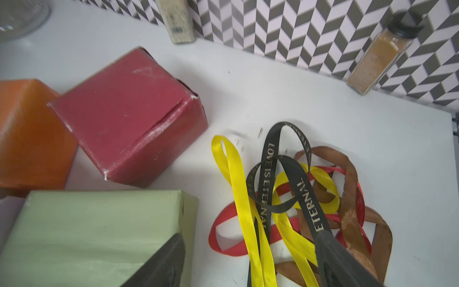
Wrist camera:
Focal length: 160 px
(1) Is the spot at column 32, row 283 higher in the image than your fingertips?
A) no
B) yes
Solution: A
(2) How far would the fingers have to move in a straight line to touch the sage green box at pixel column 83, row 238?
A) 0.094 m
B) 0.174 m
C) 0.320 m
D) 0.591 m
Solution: B
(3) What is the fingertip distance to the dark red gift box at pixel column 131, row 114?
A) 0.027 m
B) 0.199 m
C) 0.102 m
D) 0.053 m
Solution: B
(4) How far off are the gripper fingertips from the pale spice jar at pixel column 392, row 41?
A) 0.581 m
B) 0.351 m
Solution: B
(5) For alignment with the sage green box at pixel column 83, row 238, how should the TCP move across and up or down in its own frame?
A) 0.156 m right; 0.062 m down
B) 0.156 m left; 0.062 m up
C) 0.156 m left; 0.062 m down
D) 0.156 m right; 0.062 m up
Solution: C
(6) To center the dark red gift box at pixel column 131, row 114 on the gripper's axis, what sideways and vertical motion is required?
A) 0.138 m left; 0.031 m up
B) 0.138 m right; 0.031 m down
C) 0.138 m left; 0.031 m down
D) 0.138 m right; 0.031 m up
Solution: A
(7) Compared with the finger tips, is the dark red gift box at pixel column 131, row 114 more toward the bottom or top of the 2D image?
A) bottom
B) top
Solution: B
